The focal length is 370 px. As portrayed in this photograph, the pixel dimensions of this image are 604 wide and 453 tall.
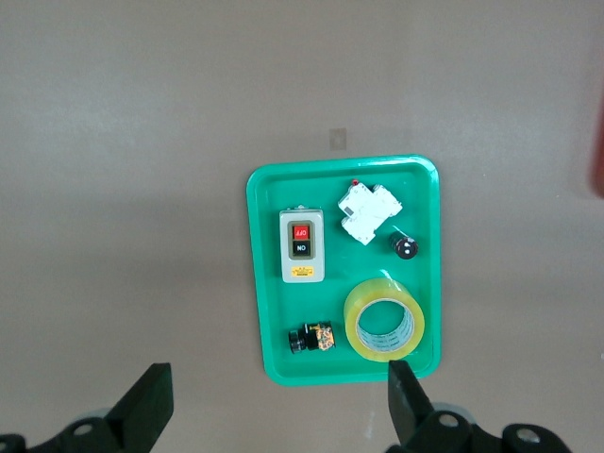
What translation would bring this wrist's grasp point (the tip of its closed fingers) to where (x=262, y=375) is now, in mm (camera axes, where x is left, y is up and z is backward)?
(57, -167, -415)

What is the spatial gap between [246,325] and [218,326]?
4.4cm

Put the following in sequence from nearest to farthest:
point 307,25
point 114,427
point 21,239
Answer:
1. point 114,427
2. point 307,25
3. point 21,239

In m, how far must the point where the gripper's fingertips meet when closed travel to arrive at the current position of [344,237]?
0.38

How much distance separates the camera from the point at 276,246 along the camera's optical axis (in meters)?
0.54

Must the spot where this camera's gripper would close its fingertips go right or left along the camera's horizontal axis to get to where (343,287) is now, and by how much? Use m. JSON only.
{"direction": "right", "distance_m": 0.068}

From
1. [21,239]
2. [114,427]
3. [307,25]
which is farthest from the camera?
[21,239]

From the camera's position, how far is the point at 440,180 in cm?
52.0

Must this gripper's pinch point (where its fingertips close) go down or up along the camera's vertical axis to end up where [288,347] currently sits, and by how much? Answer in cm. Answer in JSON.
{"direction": "down", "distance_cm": 11.9}

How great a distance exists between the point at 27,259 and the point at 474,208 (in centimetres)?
67.2

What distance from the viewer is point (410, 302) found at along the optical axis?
1.650 feet

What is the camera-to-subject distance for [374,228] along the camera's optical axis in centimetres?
49.7

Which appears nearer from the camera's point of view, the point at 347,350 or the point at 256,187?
the point at 256,187

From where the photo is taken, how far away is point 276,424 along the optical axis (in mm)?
595

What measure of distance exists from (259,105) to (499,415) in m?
0.61

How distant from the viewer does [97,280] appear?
21.91 inches

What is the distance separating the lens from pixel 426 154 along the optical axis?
513 mm

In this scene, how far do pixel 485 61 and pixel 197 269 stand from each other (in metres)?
0.50

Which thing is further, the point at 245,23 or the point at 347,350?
the point at 347,350

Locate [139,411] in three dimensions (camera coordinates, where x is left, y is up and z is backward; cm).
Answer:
(5.5, -6.0, -12.0)

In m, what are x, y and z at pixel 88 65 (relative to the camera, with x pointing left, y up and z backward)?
(0.299, 0.228, -0.501)

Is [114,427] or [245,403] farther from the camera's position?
[245,403]

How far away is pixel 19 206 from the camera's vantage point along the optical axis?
0.54 metres

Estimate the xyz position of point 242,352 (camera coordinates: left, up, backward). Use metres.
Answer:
(0.099, -0.191, -0.573)

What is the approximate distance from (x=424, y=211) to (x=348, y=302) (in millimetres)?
169

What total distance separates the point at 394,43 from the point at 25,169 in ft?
1.82

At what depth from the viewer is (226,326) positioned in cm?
56.6
